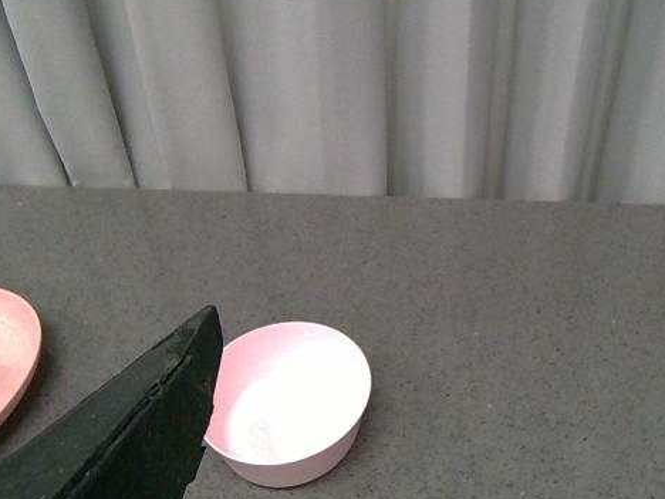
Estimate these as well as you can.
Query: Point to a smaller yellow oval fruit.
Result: This image doesn't seem to have a smaller yellow oval fruit in it.
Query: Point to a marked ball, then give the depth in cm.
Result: I can't find the marked ball in this picture.
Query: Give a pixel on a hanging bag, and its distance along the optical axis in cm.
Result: I can't answer that: there isn't a hanging bag in the photo.
